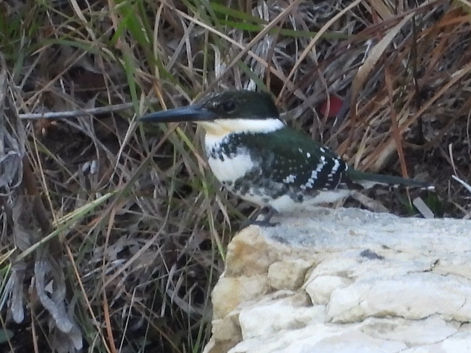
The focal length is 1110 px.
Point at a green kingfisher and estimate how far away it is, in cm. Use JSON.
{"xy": [270, 153], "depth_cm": 66.9}
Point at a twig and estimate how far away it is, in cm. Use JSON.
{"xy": [76, 112], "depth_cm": 74.3}
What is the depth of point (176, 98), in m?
0.767
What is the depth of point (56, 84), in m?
0.808
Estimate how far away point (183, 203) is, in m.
0.758
